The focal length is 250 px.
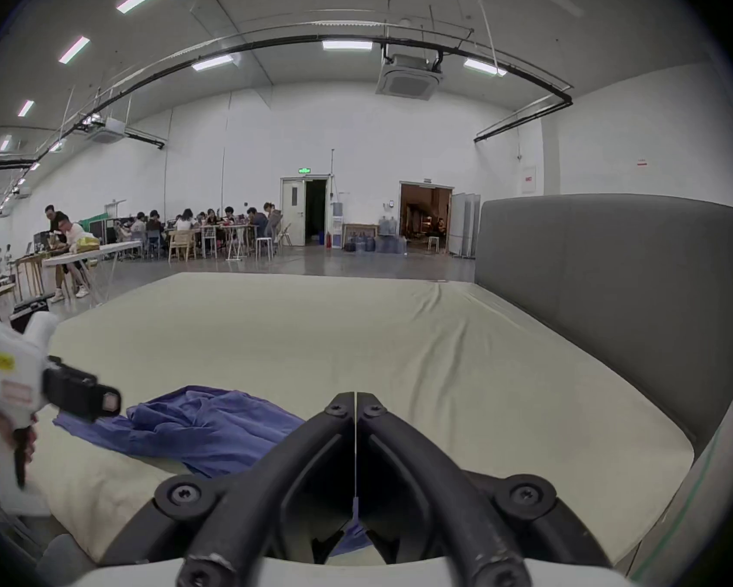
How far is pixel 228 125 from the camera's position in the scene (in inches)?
222.69

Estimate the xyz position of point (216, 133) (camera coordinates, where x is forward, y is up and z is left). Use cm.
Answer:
(568.4, 503.8, 468.1)

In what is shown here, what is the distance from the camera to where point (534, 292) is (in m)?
0.880

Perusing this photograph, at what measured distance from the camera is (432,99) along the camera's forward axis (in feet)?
19.339

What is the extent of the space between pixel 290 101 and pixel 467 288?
768.5 centimetres

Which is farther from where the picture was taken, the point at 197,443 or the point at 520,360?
the point at 520,360

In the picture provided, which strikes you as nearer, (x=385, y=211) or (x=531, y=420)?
(x=531, y=420)

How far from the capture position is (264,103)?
557.4 centimetres

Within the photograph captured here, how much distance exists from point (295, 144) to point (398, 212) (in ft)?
12.121

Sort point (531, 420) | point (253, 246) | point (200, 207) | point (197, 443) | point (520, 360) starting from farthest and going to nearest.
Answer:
point (200, 207) → point (253, 246) → point (520, 360) → point (531, 420) → point (197, 443)

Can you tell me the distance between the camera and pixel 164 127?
5265 mm

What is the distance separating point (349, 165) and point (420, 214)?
9.026 feet

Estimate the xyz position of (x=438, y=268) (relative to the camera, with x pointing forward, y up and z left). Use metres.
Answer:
(4.976, 0.521, -1.499)

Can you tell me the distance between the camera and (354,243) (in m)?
6.571

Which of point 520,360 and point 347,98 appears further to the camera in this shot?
point 347,98

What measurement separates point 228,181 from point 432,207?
654.9 cm

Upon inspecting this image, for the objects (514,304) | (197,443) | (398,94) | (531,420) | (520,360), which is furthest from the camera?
(398,94)

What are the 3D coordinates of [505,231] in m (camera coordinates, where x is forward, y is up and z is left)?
(1.089, 0.304, -0.703)

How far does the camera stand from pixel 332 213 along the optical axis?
670.4 cm

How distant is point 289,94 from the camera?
5552 millimetres

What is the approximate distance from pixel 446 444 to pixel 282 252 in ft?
20.090

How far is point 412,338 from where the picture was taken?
27.87 inches

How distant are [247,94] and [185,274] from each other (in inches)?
304.50
